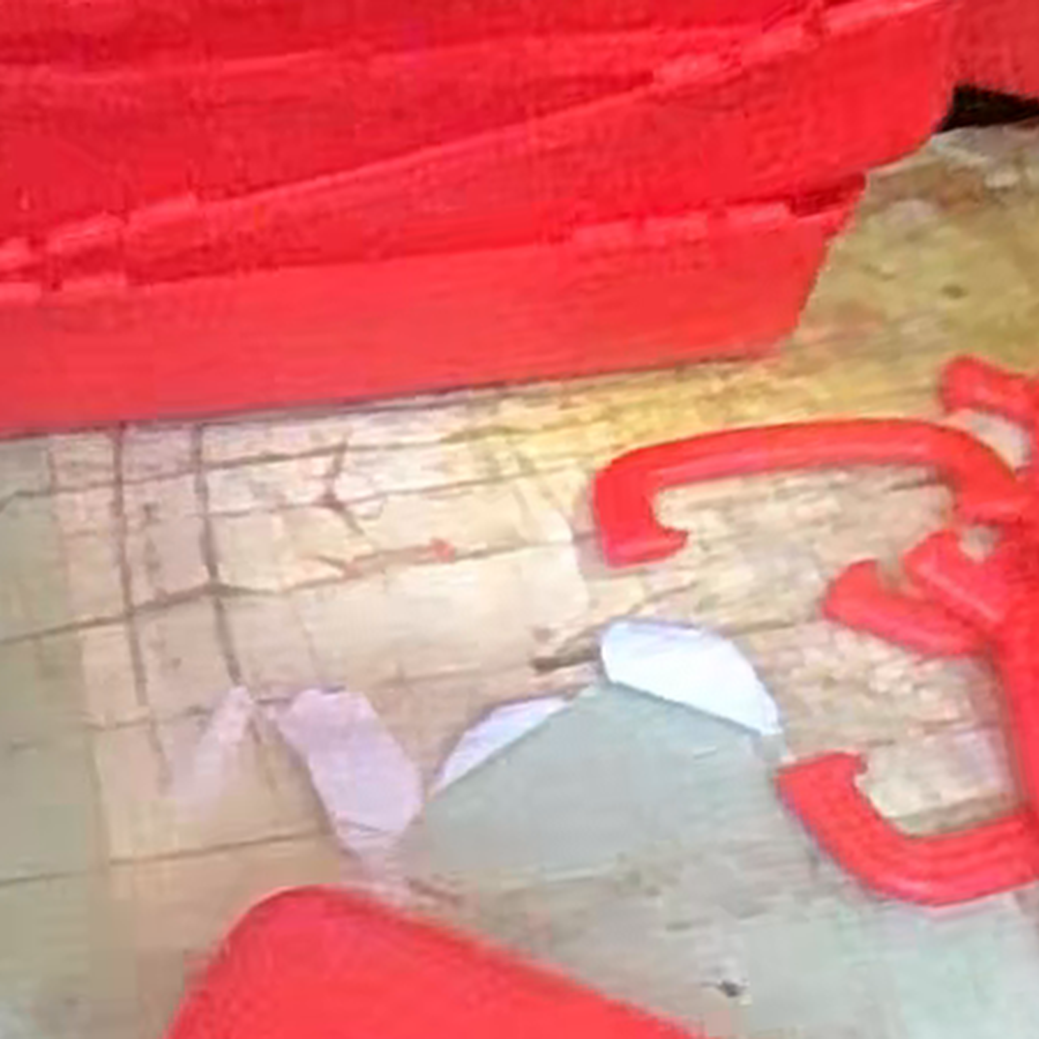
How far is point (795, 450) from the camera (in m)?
0.552
